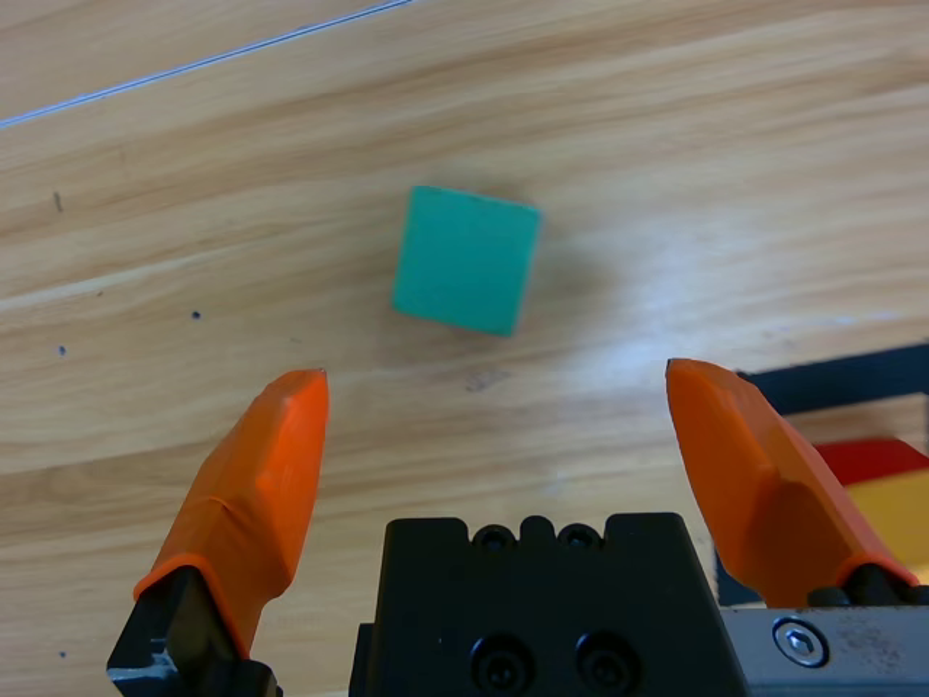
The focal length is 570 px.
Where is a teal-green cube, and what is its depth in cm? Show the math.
Pixel: (469, 243)
Edges: (450, 324), (478, 195)
Apparent size = √((478 − 450)² + (324 − 195)²) = 132 px
Actual size ≈ 4.0 cm
Depth = focal length × actual size / apparent size = 570 × 4.0 / 132 = 17.3 cm
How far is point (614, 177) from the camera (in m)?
0.202
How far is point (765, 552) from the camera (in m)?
0.099
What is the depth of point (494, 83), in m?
0.198
